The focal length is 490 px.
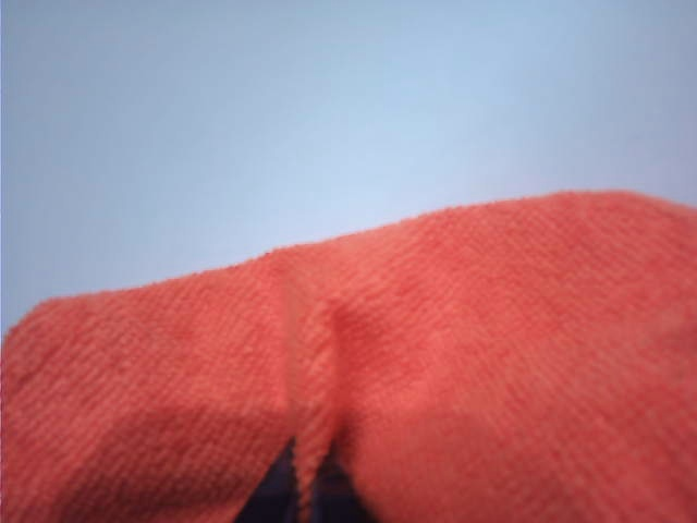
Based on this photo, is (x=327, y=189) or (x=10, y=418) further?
(x=327, y=189)

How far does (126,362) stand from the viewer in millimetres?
107

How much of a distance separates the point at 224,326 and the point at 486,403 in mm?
60

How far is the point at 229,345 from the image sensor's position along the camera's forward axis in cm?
11.0

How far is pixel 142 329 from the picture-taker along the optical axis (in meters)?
0.110

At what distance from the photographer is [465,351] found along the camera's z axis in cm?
11.1

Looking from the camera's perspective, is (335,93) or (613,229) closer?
(613,229)

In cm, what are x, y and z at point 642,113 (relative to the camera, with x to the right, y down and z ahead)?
(7.3, -3.8, 12.7)

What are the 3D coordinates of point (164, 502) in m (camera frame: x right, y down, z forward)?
(-0.040, 0.050, 0.103)

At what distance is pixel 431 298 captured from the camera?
11.4 centimetres

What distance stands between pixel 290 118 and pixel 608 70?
8.9cm

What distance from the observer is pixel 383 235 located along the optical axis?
120mm

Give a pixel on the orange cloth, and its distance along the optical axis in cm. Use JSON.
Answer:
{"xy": [436, 361], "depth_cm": 11.1}

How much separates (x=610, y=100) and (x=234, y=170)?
103mm

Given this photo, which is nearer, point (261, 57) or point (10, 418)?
point (10, 418)

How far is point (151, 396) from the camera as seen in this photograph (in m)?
0.106

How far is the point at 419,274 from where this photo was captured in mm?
115

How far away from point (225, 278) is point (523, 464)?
0.246 ft
